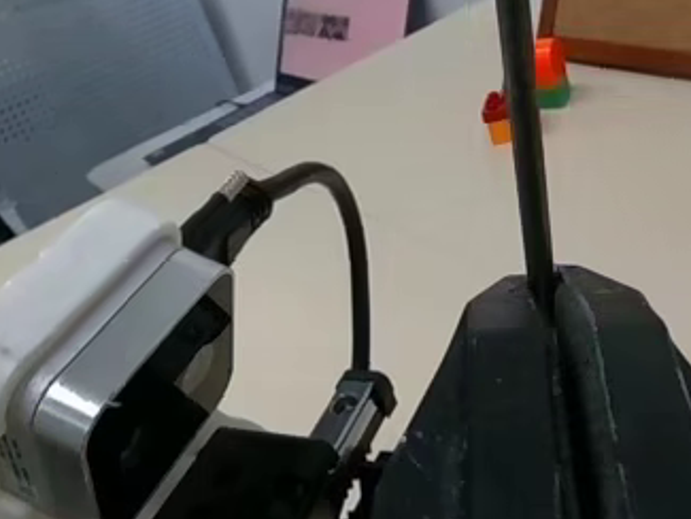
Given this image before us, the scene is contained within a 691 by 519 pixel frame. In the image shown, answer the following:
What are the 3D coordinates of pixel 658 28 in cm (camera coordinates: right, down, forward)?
(24.2, -18.0, 62.1)

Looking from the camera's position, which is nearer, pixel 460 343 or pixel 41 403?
pixel 460 343

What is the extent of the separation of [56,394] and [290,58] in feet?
3.902

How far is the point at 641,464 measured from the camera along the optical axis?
2.43 inches

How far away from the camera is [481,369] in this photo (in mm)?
72

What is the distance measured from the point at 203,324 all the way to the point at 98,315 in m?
0.019

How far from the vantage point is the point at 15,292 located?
14.5 cm

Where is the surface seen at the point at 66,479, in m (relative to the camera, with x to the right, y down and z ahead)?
(-0.043, 0.034, 0.139)

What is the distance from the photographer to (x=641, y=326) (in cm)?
7.5

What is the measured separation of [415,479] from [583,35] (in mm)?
687

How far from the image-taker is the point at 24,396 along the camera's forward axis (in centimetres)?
13.5

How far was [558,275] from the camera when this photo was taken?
92mm

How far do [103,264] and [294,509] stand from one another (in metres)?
0.062

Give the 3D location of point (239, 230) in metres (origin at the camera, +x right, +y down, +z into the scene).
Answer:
(-0.021, -0.006, 0.172)

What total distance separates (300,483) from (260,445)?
0.56 inches

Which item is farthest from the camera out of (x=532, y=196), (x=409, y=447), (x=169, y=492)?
(x=169, y=492)

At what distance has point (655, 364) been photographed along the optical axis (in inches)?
2.78

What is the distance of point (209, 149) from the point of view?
2.612 feet

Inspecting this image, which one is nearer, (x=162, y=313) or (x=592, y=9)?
(x=162, y=313)

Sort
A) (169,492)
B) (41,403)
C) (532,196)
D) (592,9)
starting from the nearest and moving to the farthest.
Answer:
(532,196), (41,403), (169,492), (592,9)

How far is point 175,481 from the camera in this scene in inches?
6.91

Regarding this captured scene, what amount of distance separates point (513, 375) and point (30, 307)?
9.6 cm
